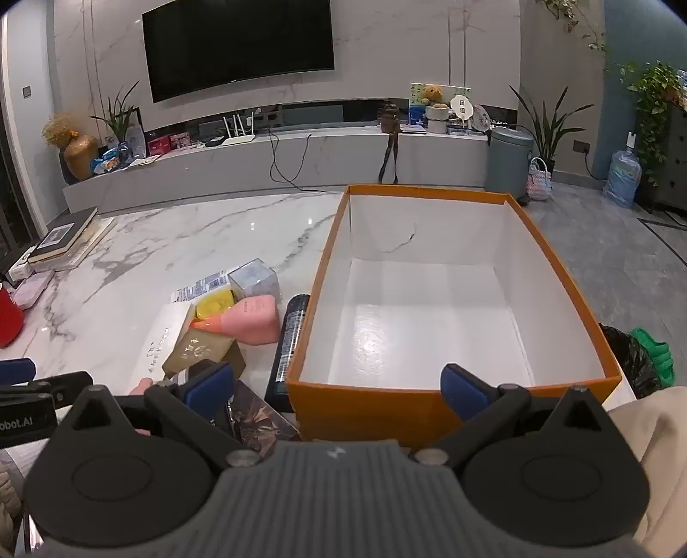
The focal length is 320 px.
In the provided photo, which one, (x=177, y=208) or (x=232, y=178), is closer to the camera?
(x=177, y=208)

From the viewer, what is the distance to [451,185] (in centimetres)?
180.3

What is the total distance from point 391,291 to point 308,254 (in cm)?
15.3

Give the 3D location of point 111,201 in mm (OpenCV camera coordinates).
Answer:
(-1736, -670, 1948)

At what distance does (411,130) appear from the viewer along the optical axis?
1.698 metres

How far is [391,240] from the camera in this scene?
440mm

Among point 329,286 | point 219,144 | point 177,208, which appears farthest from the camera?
point 219,144

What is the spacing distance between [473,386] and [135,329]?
1.414 feet

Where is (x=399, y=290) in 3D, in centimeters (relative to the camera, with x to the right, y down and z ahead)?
(7.8, 0.1, 41.1)

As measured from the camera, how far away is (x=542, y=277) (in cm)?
27.7

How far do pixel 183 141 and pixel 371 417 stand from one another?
2.354 meters

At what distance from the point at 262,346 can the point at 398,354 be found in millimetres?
149

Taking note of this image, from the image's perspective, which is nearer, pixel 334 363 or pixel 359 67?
pixel 334 363

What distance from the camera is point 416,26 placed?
4.570ft

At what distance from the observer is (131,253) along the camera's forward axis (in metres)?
0.554

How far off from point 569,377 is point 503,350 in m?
0.115

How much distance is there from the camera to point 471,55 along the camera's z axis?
57.88 inches

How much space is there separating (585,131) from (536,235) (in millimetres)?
2383

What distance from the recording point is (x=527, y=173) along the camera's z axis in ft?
4.925

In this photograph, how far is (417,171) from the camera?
176.6 centimetres

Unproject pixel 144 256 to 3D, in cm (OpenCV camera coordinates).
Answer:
(-37.4, -6.5, 53.9)

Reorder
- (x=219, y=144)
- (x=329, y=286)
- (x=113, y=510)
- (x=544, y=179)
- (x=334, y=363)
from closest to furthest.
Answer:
1. (x=113, y=510)
2. (x=329, y=286)
3. (x=334, y=363)
4. (x=544, y=179)
5. (x=219, y=144)

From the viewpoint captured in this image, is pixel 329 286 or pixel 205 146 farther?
pixel 205 146
